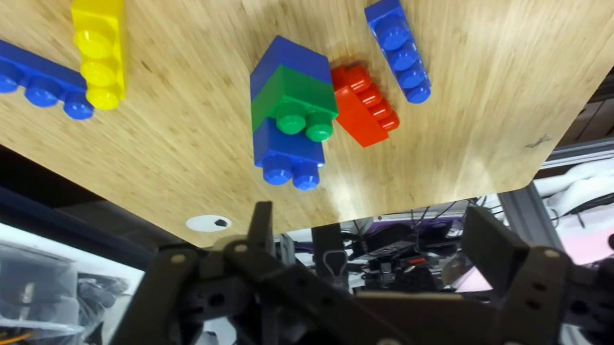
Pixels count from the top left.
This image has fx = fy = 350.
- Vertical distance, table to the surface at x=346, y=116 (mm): 30
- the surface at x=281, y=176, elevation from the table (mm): 131
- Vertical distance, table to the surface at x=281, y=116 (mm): 89
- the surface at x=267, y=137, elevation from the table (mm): 98
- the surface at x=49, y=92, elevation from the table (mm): 34
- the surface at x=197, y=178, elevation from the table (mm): 0
